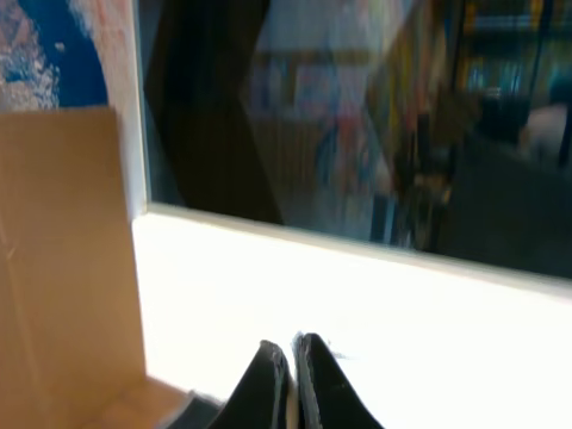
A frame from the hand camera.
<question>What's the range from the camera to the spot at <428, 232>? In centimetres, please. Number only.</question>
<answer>53.0</answer>
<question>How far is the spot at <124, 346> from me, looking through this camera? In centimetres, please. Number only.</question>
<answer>78.2</answer>
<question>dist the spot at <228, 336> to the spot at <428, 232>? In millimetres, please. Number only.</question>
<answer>408</answer>
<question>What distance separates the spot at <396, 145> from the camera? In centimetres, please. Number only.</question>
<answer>51.8</answer>
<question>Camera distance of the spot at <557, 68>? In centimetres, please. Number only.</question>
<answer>41.7</answer>
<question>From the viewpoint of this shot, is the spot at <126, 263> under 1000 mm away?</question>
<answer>yep</answer>
